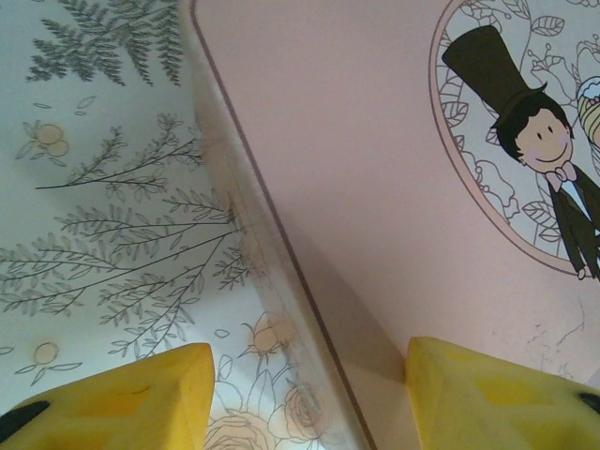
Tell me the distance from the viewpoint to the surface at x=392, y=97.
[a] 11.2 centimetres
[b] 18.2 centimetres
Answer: a
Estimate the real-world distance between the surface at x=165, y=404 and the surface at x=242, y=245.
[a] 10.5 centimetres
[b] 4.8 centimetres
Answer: a
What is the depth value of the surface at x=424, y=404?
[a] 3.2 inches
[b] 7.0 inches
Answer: a
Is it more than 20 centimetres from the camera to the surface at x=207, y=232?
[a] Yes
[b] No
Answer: b
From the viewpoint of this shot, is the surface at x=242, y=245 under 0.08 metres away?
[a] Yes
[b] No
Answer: b
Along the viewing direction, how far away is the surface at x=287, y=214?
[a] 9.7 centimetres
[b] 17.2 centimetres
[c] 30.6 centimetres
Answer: a
